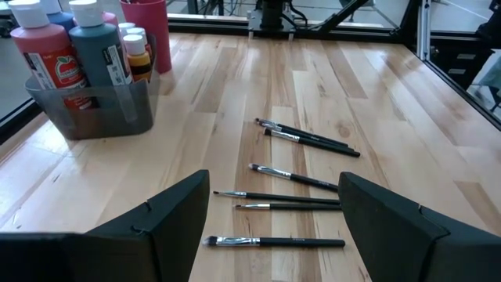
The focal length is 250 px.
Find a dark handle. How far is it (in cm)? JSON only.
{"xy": [267, 242], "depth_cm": 24.3}
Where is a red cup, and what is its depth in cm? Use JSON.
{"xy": [145, 12], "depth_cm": 42.9}
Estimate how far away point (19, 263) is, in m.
0.04
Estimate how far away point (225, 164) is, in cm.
32.7
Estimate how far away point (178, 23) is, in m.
0.72
